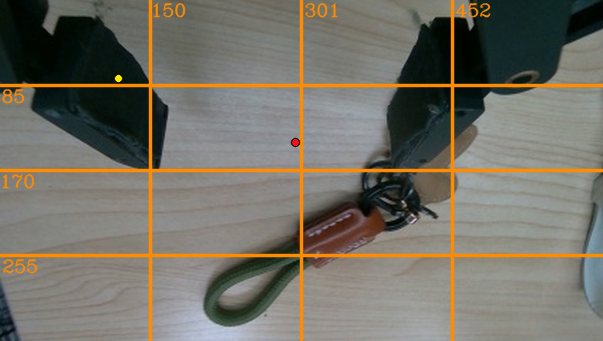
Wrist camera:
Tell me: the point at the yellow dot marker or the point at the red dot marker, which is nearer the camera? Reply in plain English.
The point at the yellow dot marker is closer.
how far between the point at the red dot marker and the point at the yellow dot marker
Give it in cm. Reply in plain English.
They're about 7.2 cm apart.
